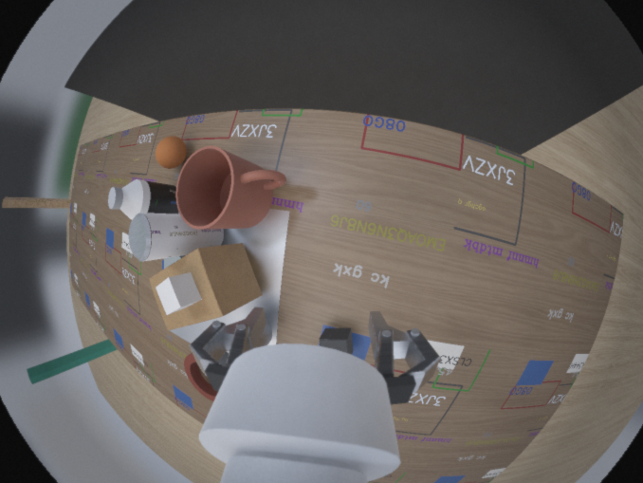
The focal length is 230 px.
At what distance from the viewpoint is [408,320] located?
252mm

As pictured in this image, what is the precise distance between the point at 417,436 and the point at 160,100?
4.511ft

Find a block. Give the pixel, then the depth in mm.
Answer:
[178, 292], 197 mm

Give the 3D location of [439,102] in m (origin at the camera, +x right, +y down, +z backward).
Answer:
(0.326, -0.386, -0.488)

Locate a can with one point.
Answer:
(168, 236)

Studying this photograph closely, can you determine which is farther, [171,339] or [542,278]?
[171,339]

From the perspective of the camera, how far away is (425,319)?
9.71 inches

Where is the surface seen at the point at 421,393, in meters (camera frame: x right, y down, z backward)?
(0.140, 0.217, -0.250)

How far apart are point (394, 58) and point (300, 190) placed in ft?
1.310

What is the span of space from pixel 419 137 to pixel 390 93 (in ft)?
1.371

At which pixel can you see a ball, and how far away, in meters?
(171, 152), 0.285 meters

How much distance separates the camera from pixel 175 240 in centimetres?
22.1

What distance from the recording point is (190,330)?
0.351m

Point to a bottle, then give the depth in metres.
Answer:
[144,198], 0.246 metres

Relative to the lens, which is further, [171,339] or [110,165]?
[110,165]

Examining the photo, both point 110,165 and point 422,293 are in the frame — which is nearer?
point 422,293

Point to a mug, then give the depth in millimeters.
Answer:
(213, 190), 291 millimeters

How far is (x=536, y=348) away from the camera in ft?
0.654

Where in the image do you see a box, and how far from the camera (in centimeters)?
(213, 283), 22.3 centimeters

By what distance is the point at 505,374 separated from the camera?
0.215 metres

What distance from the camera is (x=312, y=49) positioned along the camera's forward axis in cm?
39.7

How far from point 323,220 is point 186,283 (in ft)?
0.574

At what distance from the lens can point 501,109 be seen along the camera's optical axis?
38.7 centimetres
